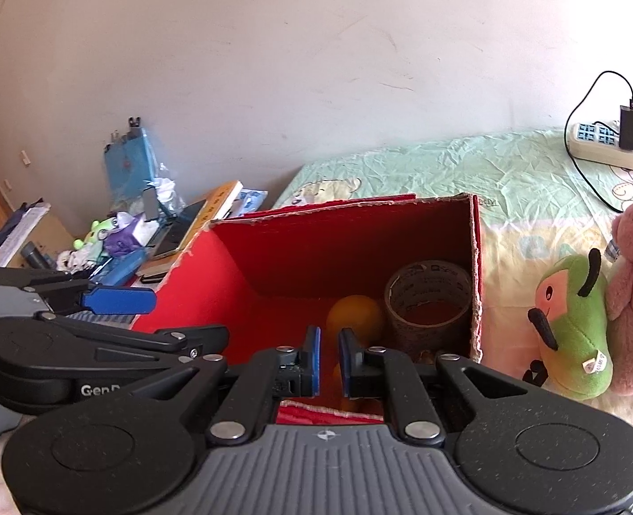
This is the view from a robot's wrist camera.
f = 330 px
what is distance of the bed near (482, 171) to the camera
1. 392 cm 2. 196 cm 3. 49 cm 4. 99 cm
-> 3. 49 cm
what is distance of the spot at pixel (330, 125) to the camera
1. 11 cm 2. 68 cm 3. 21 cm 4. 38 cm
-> 2. 68 cm
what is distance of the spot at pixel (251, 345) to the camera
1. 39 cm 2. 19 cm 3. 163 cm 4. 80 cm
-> 1. 39 cm
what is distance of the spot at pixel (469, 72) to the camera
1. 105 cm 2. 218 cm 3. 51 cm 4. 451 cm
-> 3. 51 cm
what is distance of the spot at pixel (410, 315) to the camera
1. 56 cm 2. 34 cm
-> 2. 34 cm
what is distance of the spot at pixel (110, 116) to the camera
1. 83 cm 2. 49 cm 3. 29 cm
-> 1. 83 cm
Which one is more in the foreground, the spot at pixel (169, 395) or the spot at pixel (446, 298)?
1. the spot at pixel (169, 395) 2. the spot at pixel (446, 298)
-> 1. the spot at pixel (169, 395)
